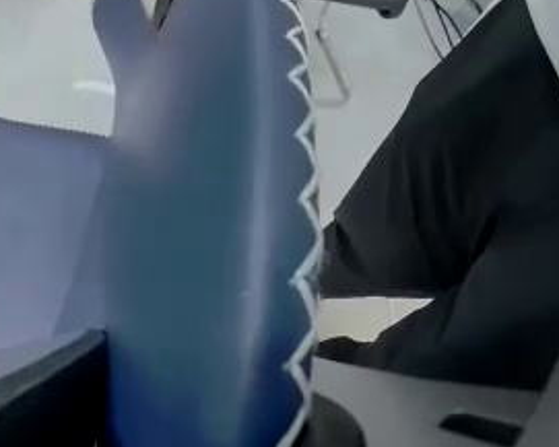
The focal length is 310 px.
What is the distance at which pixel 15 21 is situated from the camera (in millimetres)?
820

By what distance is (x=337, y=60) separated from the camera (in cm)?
132.9

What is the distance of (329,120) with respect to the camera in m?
1.213

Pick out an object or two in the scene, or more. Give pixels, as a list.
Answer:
- blue padding [201, 174]

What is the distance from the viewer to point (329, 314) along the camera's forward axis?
99.8 centimetres

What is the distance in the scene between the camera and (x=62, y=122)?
804 millimetres
